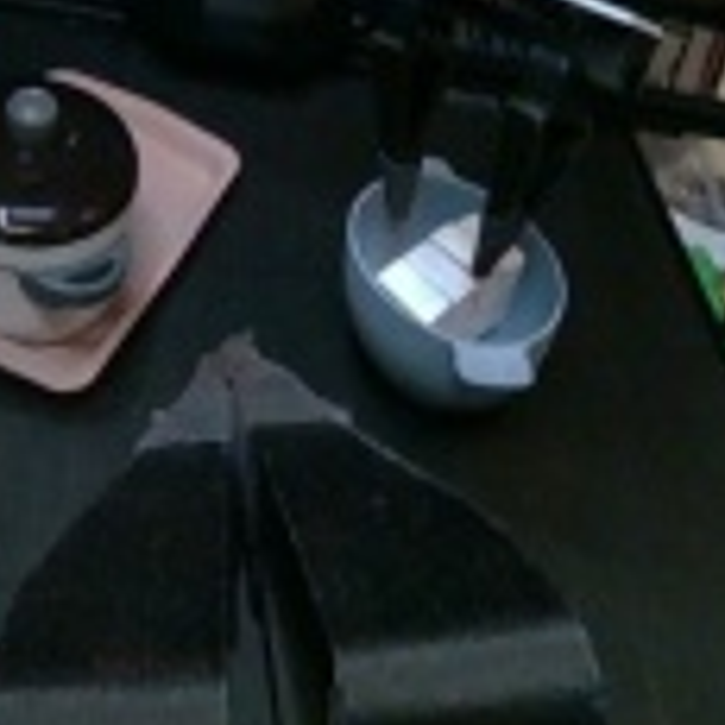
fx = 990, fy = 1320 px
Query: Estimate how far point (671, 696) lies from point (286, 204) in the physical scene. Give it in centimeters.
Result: 30.1
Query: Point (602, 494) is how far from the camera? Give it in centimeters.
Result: 54.0
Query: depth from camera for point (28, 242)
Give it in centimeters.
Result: 46.2
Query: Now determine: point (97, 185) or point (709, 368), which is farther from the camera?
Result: point (709, 368)
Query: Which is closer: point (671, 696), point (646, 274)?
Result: point (671, 696)
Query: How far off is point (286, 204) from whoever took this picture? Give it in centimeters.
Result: 62.6
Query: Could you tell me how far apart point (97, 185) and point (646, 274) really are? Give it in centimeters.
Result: 36.0
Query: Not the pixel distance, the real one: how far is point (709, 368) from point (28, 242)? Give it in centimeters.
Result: 40.0
